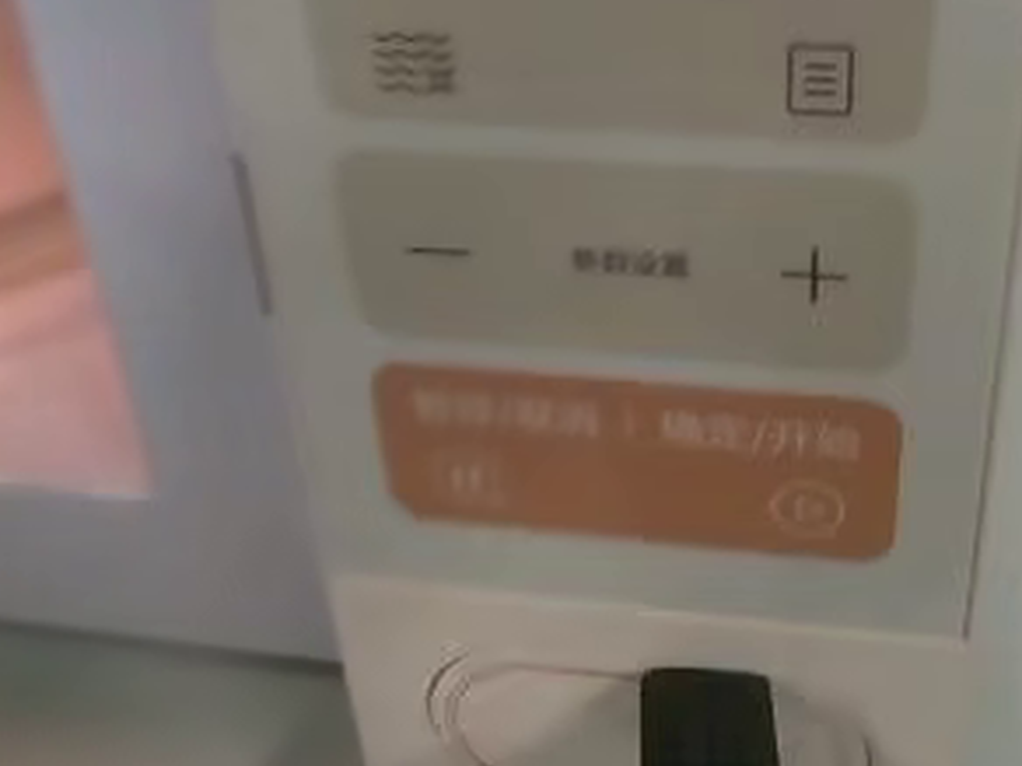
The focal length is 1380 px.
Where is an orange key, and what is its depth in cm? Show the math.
Position in the image: (638, 463)
Edge pixels: (381, 439), (897, 484)
Size in pixels = sqrt((897 - 381)**2 + (484 - 439)**2) = 518 px
Physical size ~ 5.8 cm
Depth = focal length * physical size / size in pixels = 1380 * 5.8 / 518 = 15.5 cm
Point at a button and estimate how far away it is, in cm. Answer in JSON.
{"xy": [572, 725], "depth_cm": 17.8}
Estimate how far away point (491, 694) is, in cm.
17.8
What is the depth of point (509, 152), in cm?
13.5
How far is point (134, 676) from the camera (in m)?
0.239
